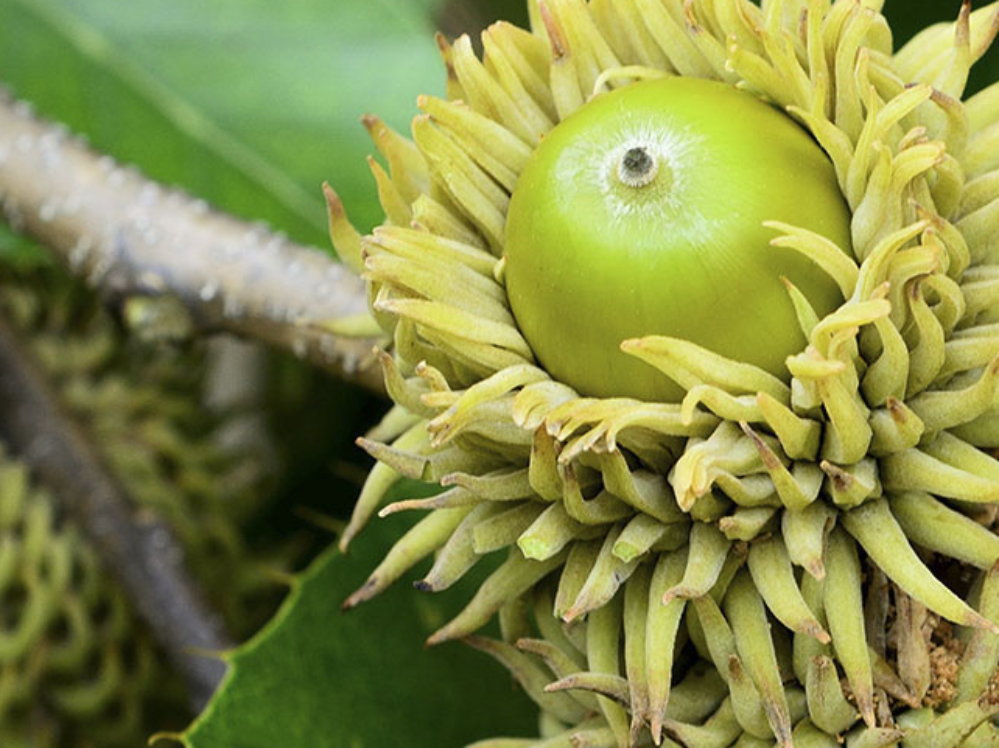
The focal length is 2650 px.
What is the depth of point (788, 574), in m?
0.143
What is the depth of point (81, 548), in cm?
20.3
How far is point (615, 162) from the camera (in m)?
0.144
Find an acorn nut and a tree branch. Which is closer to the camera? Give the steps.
Acorn nut: at (668, 232), depth ≈ 14.3 cm
Tree branch: at (89, 487), depth ≈ 20.3 cm
Comparison: 14.3 < 20.3
Closer: acorn nut
